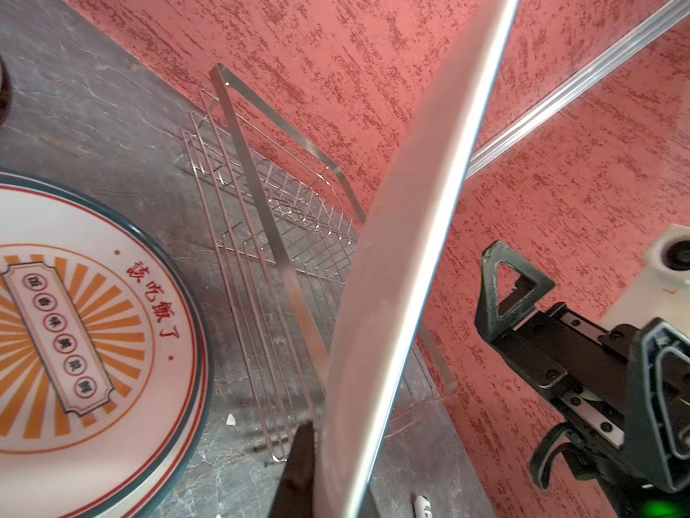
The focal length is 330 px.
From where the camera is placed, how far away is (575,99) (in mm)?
866

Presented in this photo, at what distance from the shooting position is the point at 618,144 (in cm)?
78.8

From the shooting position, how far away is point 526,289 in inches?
10.54

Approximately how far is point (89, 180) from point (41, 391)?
7.30 inches

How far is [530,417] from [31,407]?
826 millimetres

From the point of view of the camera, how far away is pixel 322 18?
526 millimetres

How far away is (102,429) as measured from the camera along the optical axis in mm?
170

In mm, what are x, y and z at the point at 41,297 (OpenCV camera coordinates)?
(-178, 21, 178)

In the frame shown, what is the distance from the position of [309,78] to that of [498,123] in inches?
21.51

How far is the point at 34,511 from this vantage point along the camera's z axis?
0.420 feet

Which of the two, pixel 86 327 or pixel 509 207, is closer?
pixel 86 327

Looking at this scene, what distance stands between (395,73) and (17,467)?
0.708 metres

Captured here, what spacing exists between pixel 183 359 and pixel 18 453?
0.304ft

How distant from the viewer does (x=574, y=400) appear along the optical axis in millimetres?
234

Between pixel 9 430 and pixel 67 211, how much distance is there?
12.7 cm

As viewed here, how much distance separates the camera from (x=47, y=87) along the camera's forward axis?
0.287 meters

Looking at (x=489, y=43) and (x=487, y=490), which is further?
(x=487, y=490)

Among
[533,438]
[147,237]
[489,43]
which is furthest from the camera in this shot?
[533,438]

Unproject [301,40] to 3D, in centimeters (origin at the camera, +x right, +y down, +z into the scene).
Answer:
(-7.4, -34.2, 53.8)

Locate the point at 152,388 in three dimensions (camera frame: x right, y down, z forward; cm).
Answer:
(-12.4, 7.7, 20.2)

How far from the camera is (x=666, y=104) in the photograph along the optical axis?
76.3 centimetres

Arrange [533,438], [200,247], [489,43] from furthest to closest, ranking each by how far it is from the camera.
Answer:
[533,438], [200,247], [489,43]
